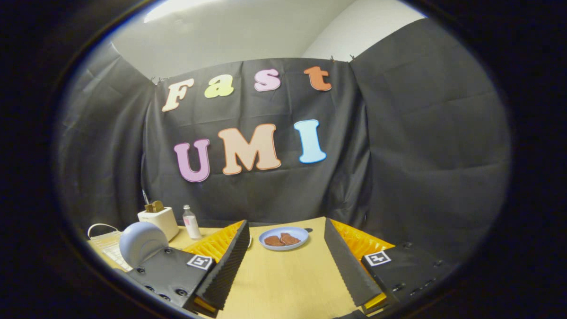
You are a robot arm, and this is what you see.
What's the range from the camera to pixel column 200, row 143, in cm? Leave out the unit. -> 95.1
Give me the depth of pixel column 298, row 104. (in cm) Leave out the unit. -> 103.6
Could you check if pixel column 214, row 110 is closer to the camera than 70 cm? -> no
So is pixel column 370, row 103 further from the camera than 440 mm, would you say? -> yes
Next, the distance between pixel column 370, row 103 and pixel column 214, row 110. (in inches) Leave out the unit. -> 44.7
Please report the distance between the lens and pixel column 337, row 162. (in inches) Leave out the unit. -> 36.9
